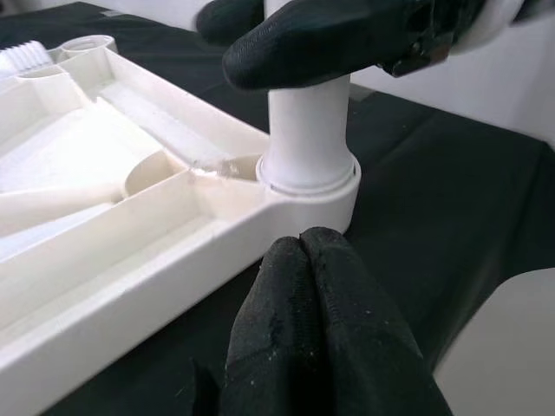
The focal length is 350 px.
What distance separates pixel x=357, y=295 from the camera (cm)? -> About 6.3 centimetres.
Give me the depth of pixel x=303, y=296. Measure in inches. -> About 2.6 inches.
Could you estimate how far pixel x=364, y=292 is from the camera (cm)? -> About 6.5 centimetres.
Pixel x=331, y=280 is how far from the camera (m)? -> About 0.066 metres.
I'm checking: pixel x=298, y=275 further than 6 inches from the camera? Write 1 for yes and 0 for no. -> 0
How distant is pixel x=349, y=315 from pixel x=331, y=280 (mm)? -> About 9 millimetres.
